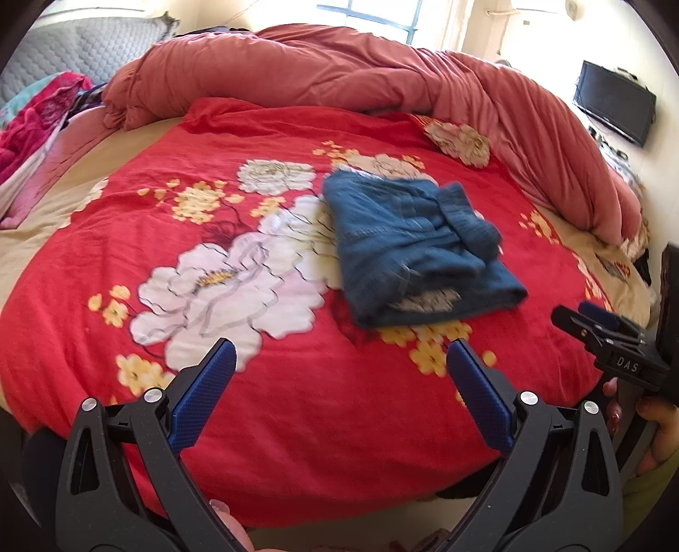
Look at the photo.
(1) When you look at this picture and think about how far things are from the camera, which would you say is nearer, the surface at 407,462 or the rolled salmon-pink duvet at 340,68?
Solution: The surface at 407,462
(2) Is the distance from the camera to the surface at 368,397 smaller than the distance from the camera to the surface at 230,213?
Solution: Yes
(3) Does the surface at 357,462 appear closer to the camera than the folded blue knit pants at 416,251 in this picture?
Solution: Yes
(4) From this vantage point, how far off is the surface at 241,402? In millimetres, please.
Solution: 128 millimetres
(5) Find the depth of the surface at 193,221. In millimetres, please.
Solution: 244 millimetres
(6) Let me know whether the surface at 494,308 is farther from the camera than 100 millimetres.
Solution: Yes
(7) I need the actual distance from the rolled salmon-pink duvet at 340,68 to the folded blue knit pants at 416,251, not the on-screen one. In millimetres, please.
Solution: 594 millimetres
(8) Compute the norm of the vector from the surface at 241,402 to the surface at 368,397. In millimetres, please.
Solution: 75 millimetres
